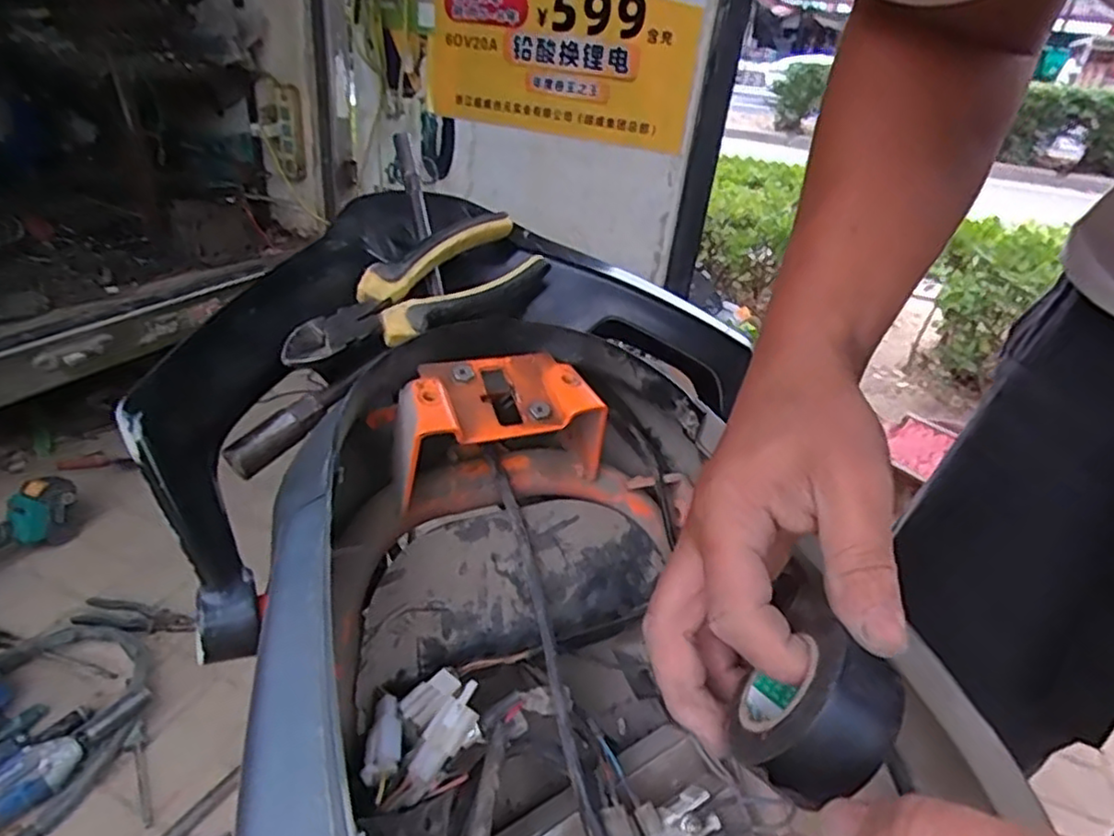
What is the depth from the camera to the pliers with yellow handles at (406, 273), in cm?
36.2
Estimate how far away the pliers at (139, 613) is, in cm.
112.0
